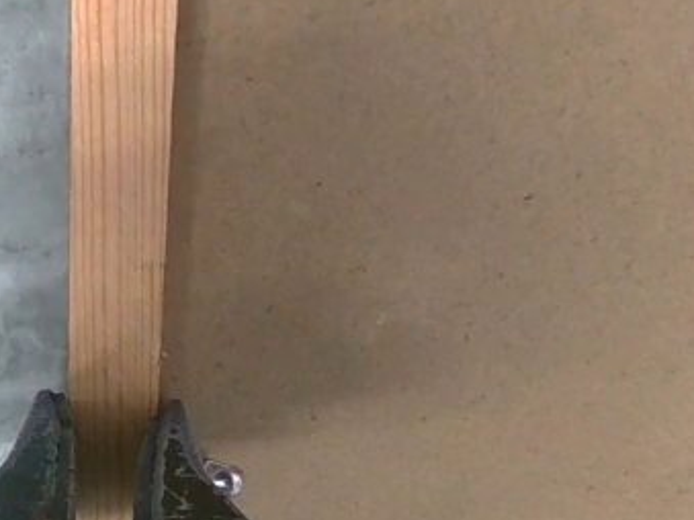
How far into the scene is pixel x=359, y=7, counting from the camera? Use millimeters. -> 139 millimeters
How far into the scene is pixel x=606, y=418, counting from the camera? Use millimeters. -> 178 millimeters
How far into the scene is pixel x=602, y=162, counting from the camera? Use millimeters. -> 159 millimeters
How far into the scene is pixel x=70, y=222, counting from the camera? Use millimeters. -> 127 millimeters
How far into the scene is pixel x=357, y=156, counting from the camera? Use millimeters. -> 147 millimeters
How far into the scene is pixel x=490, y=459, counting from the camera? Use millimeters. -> 175 millimeters
